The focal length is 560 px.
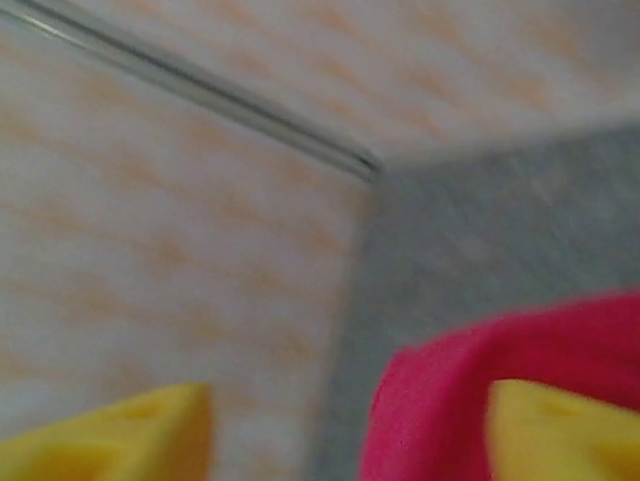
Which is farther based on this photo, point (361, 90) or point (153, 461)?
point (361, 90)

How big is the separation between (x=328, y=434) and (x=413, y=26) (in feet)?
1.450

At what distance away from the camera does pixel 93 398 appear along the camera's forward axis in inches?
22.96

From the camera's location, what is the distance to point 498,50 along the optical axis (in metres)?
0.452

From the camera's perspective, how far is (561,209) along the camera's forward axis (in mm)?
470

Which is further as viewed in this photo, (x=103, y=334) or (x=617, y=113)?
(x=103, y=334)

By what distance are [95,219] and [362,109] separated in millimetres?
310

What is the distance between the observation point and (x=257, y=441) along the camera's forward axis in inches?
26.94

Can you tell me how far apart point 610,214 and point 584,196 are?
2.9cm

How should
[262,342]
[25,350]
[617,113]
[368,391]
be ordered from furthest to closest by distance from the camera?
[262,342] > [368,391] > [25,350] > [617,113]

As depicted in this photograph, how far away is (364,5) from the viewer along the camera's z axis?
436mm

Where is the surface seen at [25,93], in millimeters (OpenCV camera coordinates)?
(-286, -143, 547)

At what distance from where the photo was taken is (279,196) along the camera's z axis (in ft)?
2.320

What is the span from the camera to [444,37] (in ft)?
1.487

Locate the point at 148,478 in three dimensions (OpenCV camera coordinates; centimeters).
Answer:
(-2.0, 2.7, 6.7)

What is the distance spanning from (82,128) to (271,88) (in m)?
0.203

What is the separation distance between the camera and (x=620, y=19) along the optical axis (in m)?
0.375

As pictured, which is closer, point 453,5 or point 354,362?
point 453,5

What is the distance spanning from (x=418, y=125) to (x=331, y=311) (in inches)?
9.92

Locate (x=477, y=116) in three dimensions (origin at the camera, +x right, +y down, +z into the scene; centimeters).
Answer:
(16.6, -13.0, 57.3)

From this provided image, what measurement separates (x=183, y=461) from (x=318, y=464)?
60.2 cm

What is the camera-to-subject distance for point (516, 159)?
1.728ft

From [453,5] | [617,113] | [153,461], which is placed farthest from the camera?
[617,113]
